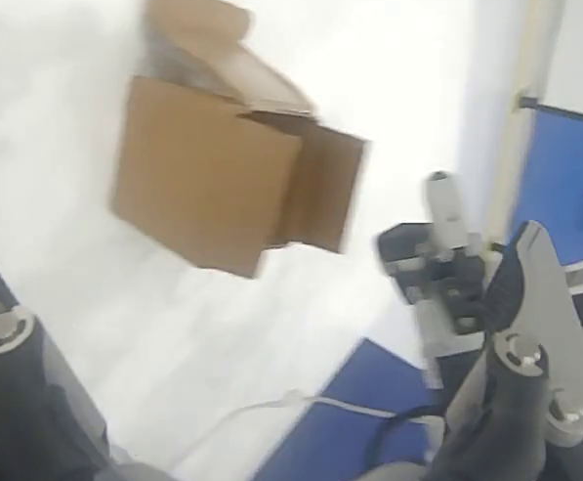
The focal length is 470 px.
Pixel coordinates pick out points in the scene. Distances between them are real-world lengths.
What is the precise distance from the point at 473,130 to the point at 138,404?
2779mm

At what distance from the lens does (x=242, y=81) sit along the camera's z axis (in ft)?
0.772

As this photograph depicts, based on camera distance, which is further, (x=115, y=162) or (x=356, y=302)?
(x=356, y=302)

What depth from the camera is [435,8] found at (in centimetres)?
49.0

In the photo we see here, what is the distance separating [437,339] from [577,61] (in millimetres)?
3255

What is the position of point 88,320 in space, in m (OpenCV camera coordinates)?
(-0.130, 0.051, 0.297)

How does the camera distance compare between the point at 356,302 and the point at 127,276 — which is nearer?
the point at 127,276

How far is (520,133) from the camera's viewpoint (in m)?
3.379

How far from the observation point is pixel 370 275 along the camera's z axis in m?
0.643

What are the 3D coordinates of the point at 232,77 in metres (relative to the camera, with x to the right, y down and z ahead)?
(-0.030, -0.083, 0.232)

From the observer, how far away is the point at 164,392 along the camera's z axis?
0.393 metres

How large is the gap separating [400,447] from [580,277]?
46.2 cm

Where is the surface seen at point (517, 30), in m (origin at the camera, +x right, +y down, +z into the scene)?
(1.343, -1.240, 2.705)

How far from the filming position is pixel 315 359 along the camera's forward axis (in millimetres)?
612

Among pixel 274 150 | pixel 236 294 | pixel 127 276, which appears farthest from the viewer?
pixel 236 294

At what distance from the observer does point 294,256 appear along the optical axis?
0.467 m

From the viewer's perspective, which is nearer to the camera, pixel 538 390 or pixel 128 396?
pixel 538 390

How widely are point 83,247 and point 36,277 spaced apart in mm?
30

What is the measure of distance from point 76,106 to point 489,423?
0.233 metres

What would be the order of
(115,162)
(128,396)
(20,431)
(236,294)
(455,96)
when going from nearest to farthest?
1. (20,431)
2. (115,162)
3. (128,396)
4. (236,294)
5. (455,96)

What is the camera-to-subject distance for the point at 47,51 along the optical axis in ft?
0.690

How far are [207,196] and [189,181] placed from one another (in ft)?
0.044

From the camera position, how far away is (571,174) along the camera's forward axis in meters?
3.302
